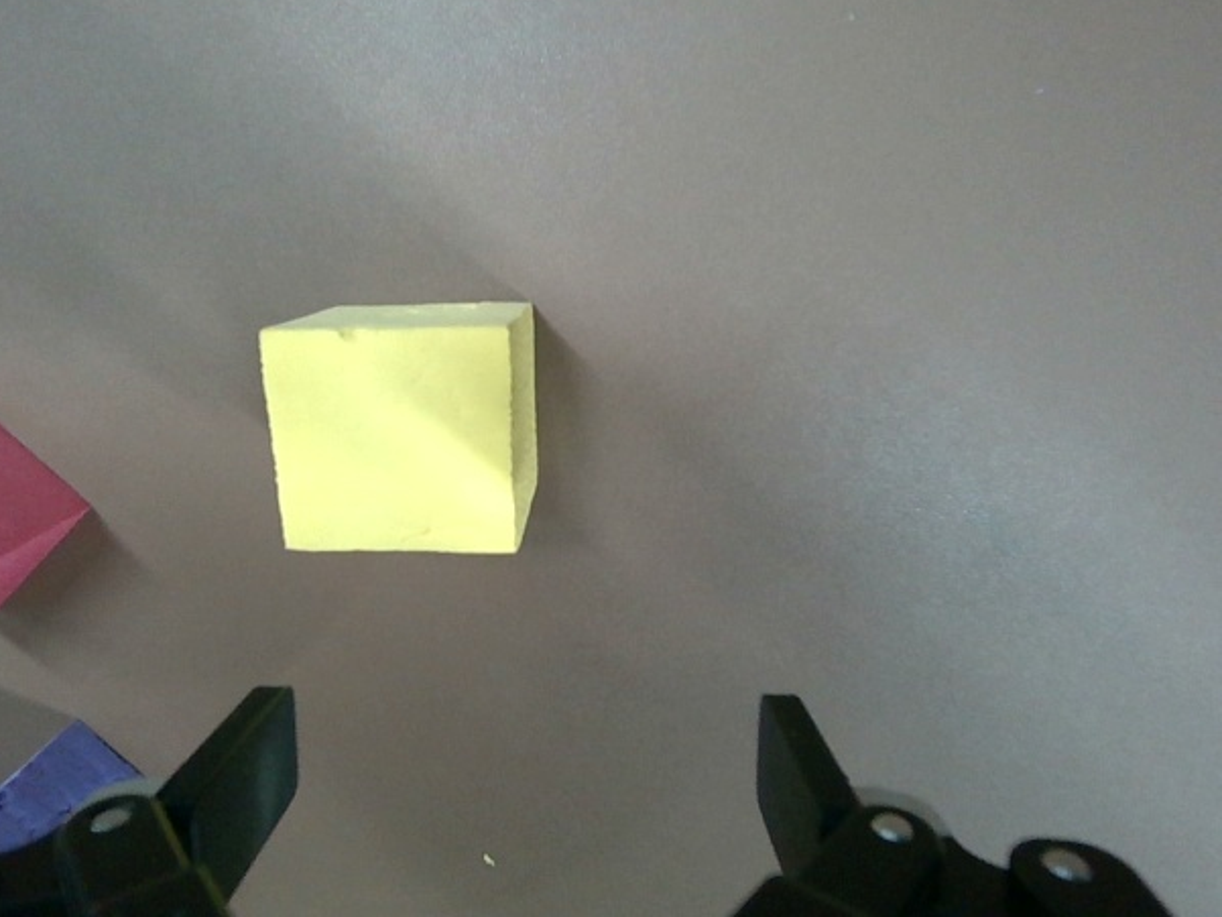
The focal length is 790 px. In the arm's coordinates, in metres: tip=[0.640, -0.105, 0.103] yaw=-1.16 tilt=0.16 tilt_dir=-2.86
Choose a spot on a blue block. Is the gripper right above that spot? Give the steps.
Blue block: at (39, 796)
Where the gripper would land: (553, 544)
Offset right in the image ≈ -0.177 m
Offset up in the image ≈ -0.079 m
Image right, in the arm's axes = (cos(yaw), sin(yaw)) = (cos(-1.16), sin(-1.16)) = (0.399, -0.917)
Image up, in the arm's axes = (-sin(yaw), cos(yaw)) = (0.917, 0.399)
Move = offset right · image right + offset up · image up = -0.177 · (0.399, -0.917) + (-0.079) · (0.917, 0.399) = (-0.143, 0.131) m
Target = tip + move = (0.640, -0.105) + (-0.143, 0.131) = (0.497, 0.026) m
Distance to move = √((-0.143)² + 0.131²) = 0.194 m
Lined up (within 0.02 m)? 0.194 ≥ 0.02, so no
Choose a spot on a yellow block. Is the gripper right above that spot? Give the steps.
Yellow block: at (401, 407)
Where the gripper would land: (553, 544)
Offset right in the image ≈ -0.034 m
Offset up in the image ≈ 0.060 m
Image right, in the arm's axes = (cos(yaw), sin(yaw)) = (cos(-1.16), sin(-1.16)) = (0.399, -0.917)
Image up, in the arm's axes = (-sin(yaw), cos(yaw)) = (0.917, 0.399)
Move = offset right · image right + offset up · image up = -0.034 · (0.399, -0.917) + 0.060 · (0.917, 0.399) = (0.041, 0.055) m
Target = tip + move = (0.640, -0.105) + (0.041, 0.055) = (0.681, -0.050) m
Distance to move = √(0.041² + 0.055²) = 0.069 m
Lined up (within 0.02 m)? 0.069 ≥ 0.02, so no
